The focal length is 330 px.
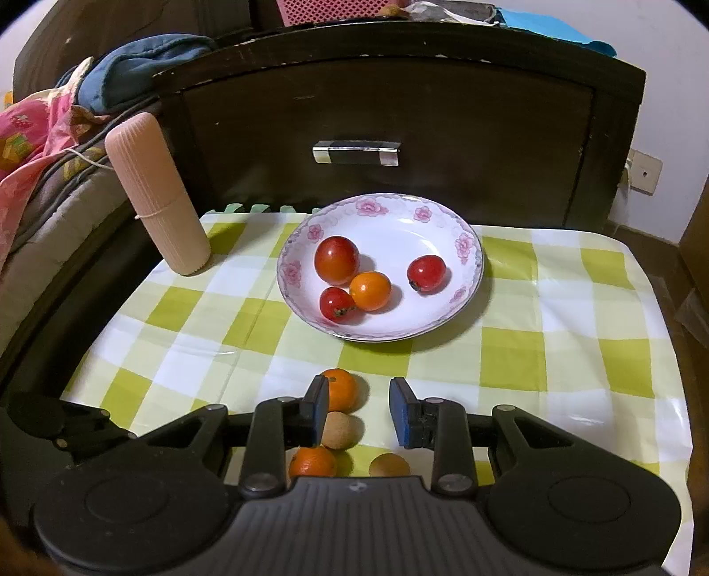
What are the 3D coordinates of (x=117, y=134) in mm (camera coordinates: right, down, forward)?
(-219, -158, 210)

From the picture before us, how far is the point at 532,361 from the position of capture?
241 millimetres

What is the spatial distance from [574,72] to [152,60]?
0.532 meters

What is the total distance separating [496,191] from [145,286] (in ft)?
1.394

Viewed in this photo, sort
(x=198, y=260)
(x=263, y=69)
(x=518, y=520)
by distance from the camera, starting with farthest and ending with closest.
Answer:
(x=198, y=260), (x=263, y=69), (x=518, y=520)

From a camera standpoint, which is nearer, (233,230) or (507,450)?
(507,450)

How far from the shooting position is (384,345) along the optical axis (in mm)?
273

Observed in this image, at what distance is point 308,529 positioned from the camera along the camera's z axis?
42 millimetres

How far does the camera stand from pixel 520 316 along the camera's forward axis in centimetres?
26.9

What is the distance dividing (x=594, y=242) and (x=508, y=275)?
0.121 metres

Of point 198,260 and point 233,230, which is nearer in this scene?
point 198,260

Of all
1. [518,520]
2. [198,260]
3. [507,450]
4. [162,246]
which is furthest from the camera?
[198,260]

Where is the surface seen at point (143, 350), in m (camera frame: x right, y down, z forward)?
(-0.224, 0.044, 0.292)

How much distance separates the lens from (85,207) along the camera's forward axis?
284 millimetres

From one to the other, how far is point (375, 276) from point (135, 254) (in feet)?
1.147

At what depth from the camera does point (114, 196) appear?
0.326m

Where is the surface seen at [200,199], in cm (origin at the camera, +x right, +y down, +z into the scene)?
(-24.4, -16.9, 45.4)

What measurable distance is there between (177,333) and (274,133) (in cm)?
24.7

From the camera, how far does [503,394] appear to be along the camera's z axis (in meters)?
0.229

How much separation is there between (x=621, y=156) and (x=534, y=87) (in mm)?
111

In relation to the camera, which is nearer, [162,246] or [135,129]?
[135,129]

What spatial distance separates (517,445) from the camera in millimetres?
67

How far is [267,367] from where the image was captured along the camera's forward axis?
0.271m
